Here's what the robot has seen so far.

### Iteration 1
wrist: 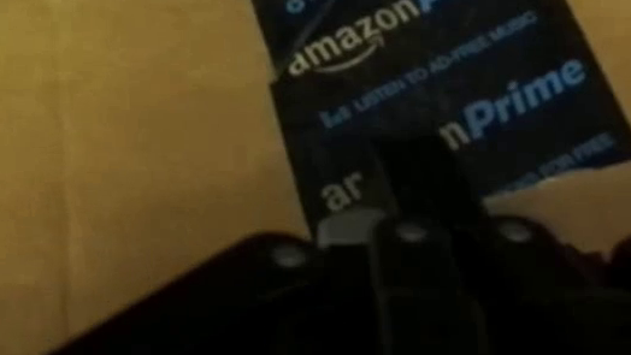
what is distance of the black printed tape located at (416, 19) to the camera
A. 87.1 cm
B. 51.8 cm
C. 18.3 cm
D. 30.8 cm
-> C.
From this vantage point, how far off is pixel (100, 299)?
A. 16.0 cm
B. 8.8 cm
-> A.
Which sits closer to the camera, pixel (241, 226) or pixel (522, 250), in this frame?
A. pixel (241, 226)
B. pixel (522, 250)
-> B.
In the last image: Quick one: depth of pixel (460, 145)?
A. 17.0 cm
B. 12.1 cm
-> A.

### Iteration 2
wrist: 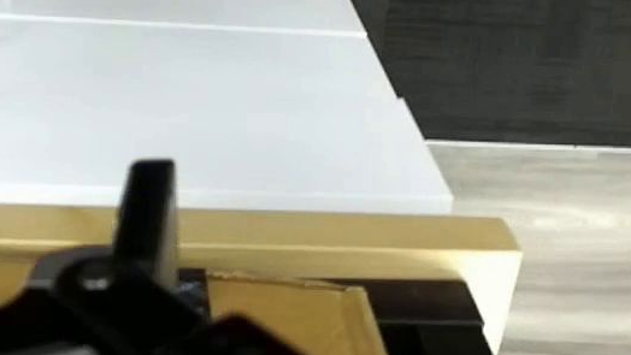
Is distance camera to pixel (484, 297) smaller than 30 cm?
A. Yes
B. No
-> B.
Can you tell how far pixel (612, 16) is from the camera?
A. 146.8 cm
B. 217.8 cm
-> A.
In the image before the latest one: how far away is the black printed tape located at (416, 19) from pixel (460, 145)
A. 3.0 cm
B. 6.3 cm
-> A.
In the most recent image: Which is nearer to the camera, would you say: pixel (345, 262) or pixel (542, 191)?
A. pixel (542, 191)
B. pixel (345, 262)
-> B.
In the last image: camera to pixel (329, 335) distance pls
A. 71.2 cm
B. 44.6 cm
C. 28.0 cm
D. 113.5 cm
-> B.
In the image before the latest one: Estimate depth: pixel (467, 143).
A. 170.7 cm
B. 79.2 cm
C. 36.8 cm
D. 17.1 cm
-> D.
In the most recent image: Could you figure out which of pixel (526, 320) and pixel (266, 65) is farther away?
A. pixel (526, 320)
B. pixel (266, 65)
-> A.
